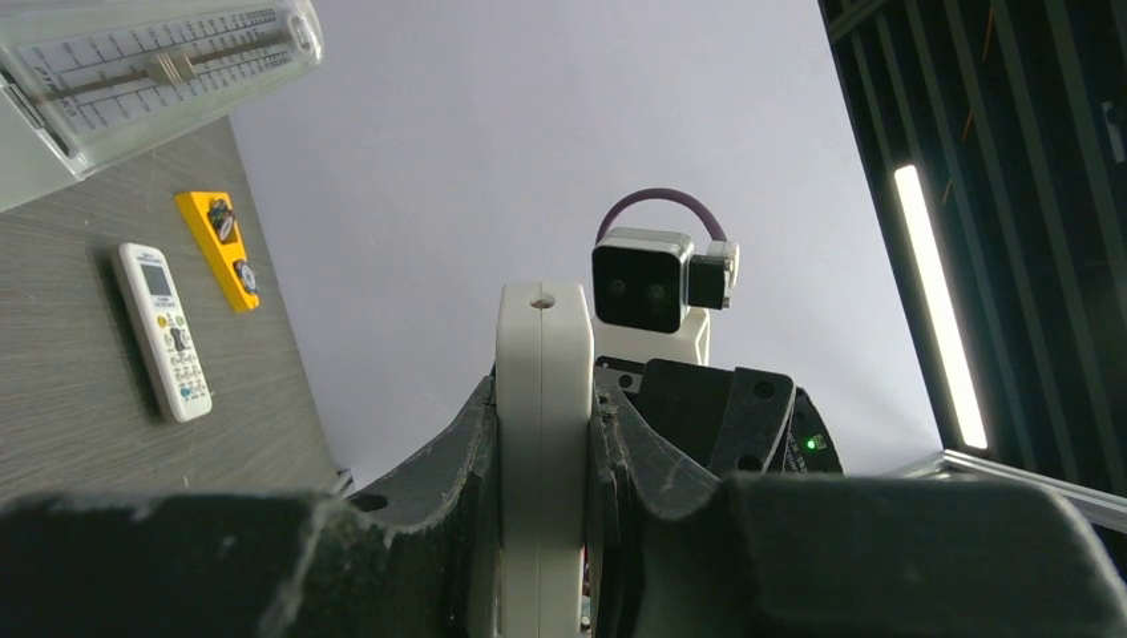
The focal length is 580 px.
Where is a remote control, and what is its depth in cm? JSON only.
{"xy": [154, 306], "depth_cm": 40.2}
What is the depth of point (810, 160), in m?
0.911
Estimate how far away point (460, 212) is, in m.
0.837
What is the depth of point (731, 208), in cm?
89.3
